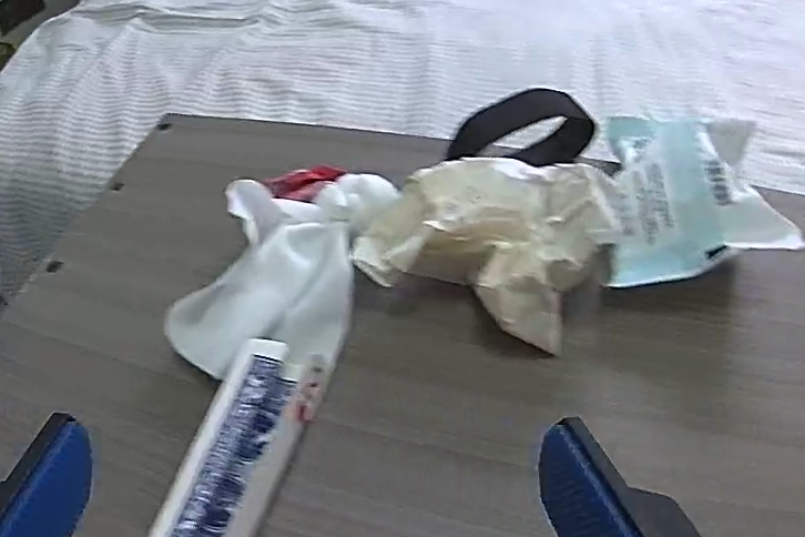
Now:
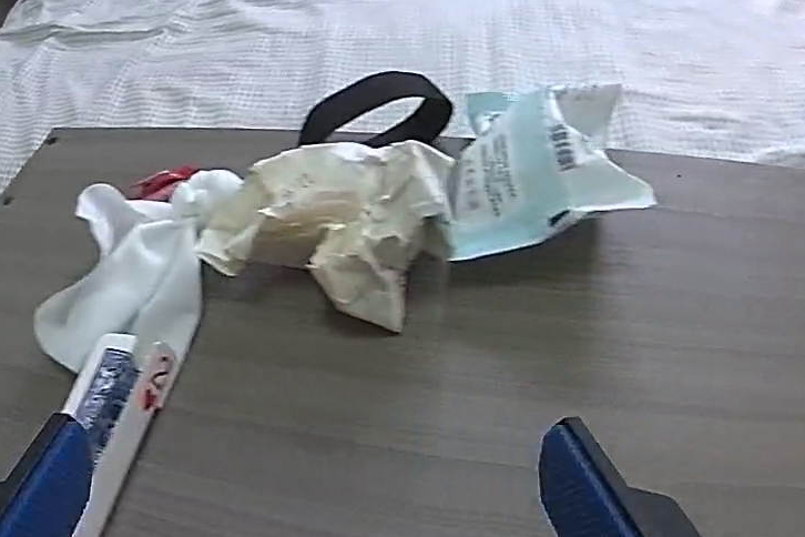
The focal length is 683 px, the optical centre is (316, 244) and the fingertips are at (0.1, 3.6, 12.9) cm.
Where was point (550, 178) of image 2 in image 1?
[706, 211]
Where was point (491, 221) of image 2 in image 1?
[646, 249]
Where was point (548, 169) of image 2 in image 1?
[704, 203]
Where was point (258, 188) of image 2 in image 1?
[419, 197]
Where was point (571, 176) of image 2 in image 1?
[726, 212]
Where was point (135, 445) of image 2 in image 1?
[285, 458]
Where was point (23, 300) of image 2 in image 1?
[140, 293]
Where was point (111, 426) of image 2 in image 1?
[261, 438]
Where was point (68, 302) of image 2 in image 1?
[204, 301]
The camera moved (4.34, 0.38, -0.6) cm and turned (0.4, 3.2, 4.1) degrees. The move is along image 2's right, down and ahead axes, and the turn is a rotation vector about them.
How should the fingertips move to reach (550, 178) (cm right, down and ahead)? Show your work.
In image 1: (706, 211)
Lens distortion: too large to triangulate
Depth by eye ≈ 22.6 cm
Right of the camera ≈ 8.1 cm
Down from the camera ≈ -2.3 cm
From the fingertips = (right, down, depth) − fingertips = (8.1, -2.3, 22.6) − (0.1, 3.6, 12.9) = (8.0, -5.9, 9.7) cm
Between the fingers? no
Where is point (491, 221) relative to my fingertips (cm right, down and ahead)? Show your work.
In image 1: (646, 249)
Lens distortion: too large to triangulate
Depth by eye ≈ 24.0 cm
Right of the camera ≈ 6.3 cm
Down from the camera ≈ -0.8 cm
From the fingertips = (right, down, depth) − fingertips = (6.3, -0.8, 24.0) − (0.1, 3.6, 12.9) = (6.2, -4.4, 11.1) cm
Between the fingers? no
